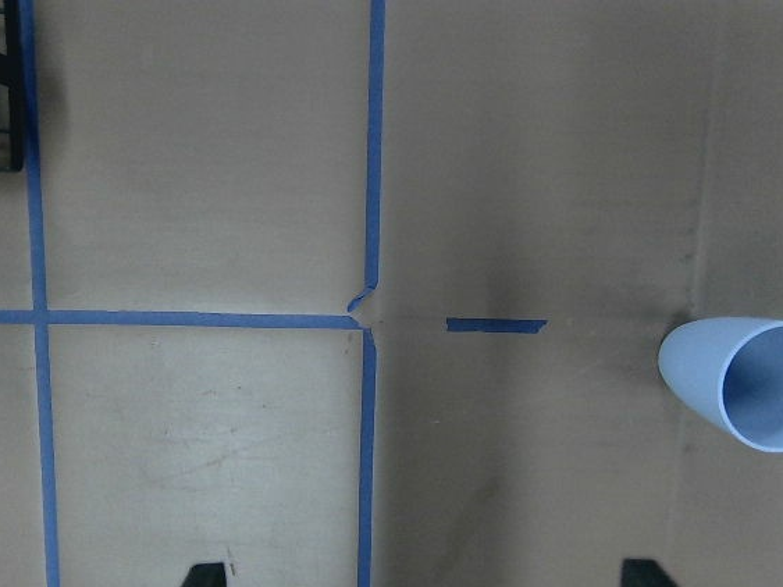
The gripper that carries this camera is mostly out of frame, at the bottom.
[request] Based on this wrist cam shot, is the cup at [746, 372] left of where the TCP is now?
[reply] No
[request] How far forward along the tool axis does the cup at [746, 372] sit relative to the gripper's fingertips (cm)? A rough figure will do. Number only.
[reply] 30
